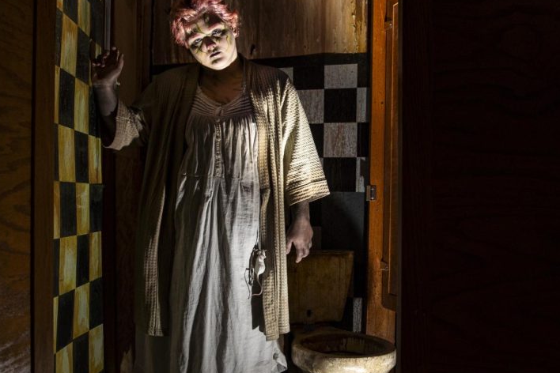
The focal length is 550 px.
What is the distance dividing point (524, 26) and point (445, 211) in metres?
0.40

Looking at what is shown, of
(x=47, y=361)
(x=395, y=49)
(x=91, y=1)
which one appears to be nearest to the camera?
(x=47, y=361)

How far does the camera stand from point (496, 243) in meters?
1.05

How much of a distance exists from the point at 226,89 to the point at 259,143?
0.26 meters

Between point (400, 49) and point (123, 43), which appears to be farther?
point (123, 43)

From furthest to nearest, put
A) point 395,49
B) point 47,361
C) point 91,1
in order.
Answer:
point 395,49 → point 91,1 → point 47,361

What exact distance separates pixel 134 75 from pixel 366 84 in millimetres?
1133

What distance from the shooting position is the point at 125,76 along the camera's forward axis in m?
2.43

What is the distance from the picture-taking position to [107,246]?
6.92ft

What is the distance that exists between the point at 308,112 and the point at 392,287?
107 cm

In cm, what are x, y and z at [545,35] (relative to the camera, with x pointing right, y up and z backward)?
(53, 30, -109)

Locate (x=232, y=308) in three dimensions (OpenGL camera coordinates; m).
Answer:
(-0.17, -0.45, -2.03)

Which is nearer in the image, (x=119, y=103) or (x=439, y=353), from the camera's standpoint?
(x=439, y=353)

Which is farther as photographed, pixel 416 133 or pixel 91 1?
pixel 91 1

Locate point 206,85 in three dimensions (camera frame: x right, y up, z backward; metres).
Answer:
(-0.29, 0.40, -2.21)

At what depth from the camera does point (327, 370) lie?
208 centimetres

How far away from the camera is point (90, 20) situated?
1.85 metres

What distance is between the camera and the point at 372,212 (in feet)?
8.78

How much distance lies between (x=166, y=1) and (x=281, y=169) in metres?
1.31

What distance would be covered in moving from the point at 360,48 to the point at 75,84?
1.57 m

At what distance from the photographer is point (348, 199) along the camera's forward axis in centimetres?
280

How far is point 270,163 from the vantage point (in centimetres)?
216

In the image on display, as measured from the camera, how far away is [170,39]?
115 inches
